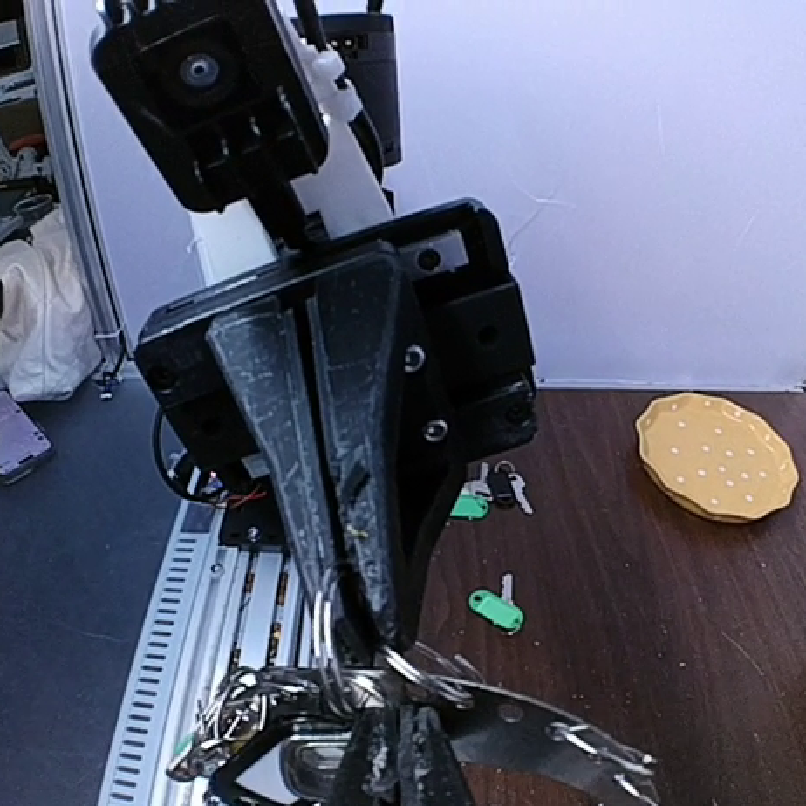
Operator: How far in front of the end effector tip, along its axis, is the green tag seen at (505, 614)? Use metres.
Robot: 0.292 metres.
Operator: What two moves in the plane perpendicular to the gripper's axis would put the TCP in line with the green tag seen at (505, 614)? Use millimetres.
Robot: Right by 92 millimetres, then down by 244 millimetres.
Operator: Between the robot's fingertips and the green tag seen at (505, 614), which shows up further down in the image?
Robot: The robot's fingertips.
